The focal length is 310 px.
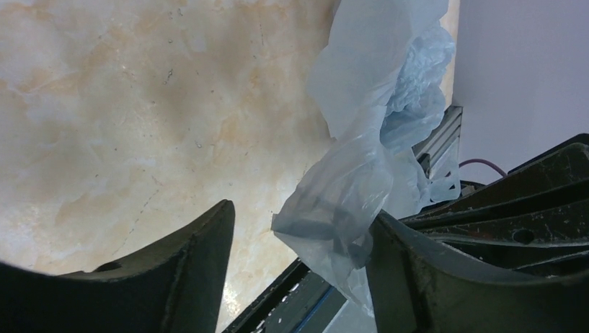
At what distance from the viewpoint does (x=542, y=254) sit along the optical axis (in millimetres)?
174

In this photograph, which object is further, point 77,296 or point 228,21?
point 228,21

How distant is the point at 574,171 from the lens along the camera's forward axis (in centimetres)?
16.1

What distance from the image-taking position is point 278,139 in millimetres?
291

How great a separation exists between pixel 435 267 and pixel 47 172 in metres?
0.189

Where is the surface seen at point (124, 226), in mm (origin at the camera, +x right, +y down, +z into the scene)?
(-111, 39, 201)

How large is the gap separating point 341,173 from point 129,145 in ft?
0.449

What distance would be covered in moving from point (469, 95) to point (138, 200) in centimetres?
72.9

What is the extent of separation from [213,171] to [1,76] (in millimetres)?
132

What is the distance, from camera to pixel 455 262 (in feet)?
0.263

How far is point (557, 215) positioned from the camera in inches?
6.33

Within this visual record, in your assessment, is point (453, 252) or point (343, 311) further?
point (343, 311)

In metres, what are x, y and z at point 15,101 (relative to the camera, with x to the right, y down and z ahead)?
(-0.135, -0.031, 0.149)

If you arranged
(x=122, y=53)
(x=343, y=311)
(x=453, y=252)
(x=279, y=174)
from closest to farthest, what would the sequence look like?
(x=453, y=252) → (x=122, y=53) → (x=279, y=174) → (x=343, y=311)

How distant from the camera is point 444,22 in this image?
53.4cm

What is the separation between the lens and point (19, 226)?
16.0cm

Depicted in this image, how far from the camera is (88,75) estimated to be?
169 mm
